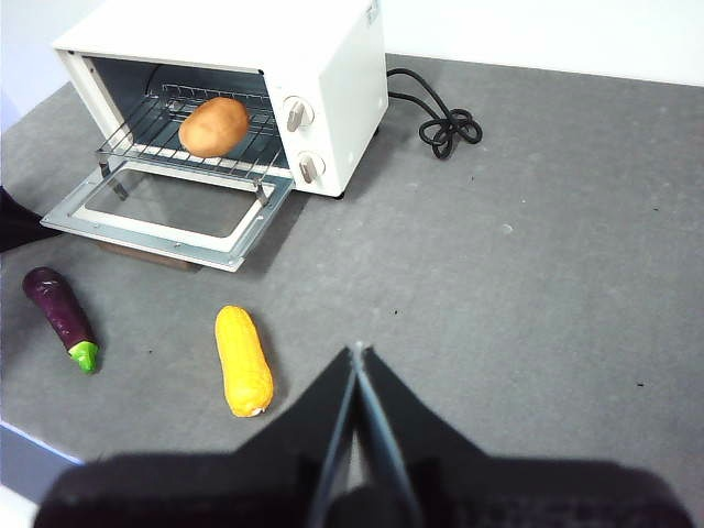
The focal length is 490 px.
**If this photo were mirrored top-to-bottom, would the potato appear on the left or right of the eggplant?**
Right.

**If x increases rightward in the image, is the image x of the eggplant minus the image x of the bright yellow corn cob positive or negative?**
Negative.

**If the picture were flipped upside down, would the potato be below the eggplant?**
Yes.

